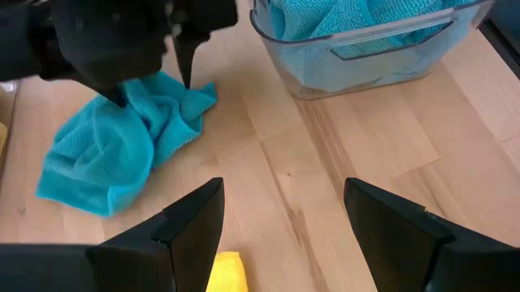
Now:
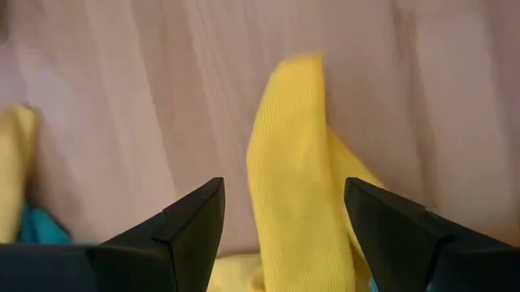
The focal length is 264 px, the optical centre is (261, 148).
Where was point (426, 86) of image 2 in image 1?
[319, 261]
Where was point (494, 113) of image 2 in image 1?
[369, 278]
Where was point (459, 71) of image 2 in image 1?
[338, 248]
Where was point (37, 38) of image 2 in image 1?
[12, 240]
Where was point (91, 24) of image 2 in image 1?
[62, 226]
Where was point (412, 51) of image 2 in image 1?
[303, 235]
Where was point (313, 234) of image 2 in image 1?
out of view
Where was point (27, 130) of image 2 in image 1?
out of view
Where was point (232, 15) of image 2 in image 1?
hidden
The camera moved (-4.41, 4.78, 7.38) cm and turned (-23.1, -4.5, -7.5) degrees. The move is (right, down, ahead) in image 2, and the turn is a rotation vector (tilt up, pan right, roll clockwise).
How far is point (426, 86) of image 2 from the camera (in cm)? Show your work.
Same point in image 1: (319, 261)
Lens distortion: small
Corrected for the turn = (319, 261) rotated by (23.1, 4.5, 7.5) degrees = (328, 157)
Disparity in x = 328 - 426 = -98 px
Pixels from centre = 328 - 261 = 67 px
Depth = (focal length × move right - pixels from centre × move ahead) / disparity = (264 × (-4.41) - 67 × 7.38) / (-98) = (-1164.24 - 494.46) / (-98) = -1658.7 / (-98) = 16.9 cm
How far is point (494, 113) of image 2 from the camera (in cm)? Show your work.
Same point in image 1: (369, 278)
Lens distortion: small
Corrected for the turn = (369, 278) rotated by (23.1, 4.5, 7.5) degrees = (370, 177)
Disparity in x = 370 - 494 = -124 px
Pixels from centre = 370 - 261 = 109 px
Depth = (focal length × move right - pixels from centre × move ahead) / disparity = (264 × (-4.41) - 109 × 7.38) / (-124) = (-1164.24 - 804.42) / (-124) = -1968.66 / (-124) = 15.9 cm
